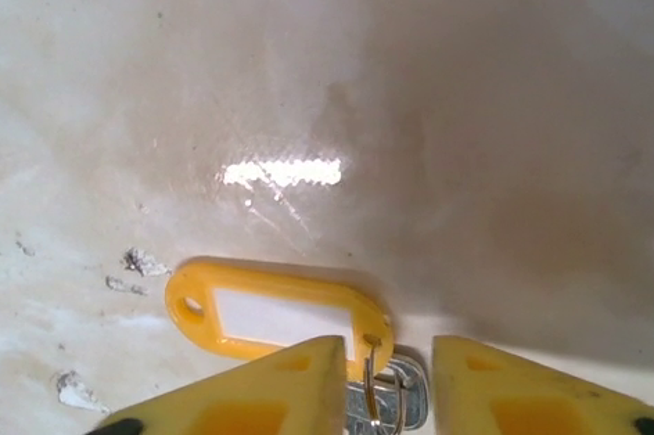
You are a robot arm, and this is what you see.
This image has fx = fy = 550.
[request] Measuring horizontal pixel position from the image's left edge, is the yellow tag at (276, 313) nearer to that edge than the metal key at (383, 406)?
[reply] yes
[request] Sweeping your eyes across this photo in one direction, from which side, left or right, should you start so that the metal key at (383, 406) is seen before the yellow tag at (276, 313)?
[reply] right
